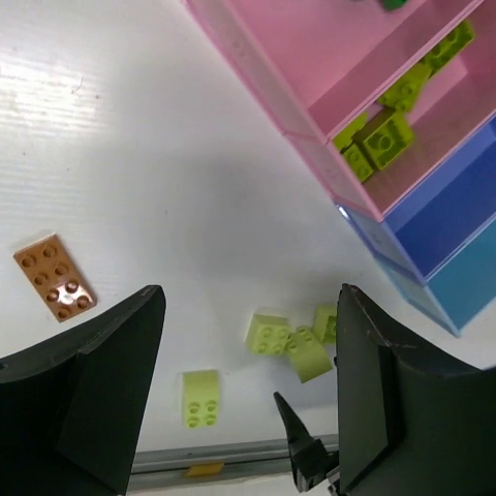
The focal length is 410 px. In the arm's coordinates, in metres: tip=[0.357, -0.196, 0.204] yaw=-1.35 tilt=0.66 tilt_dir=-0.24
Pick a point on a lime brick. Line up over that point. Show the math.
Lime brick: pixel (199, 384)
Spot straight below the gripper: (166, 206)
Offset right in the image ≈ 0.019 m
Offset up in the image ≈ -0.165 m
Image right, in the arm's axes = (cos(yaw), sin(yaw)) = (cos(-1.35), sin(-1.35)) = (0.219, -0.976)
Image up, in the arm's axes = (-sin(yaw), cos(yaw)) = (0.976, 0.219)
Move = offset right * image right + offset up * image up = 0.019 * (0.219, -0.976) + (-0.165) * (0.976, 0.219) = (-0.157, -0.055) m
New position = tip + move = (0.357, -0.196) + (-0.157, -0.055) = (0.200, -0.251) m
Length of the move = sqrt((-0.157)^2 + (-0.055)^2) = 0.166 m
Already lined up (within 0.02 m)? 0.166 >= 0.02, so no
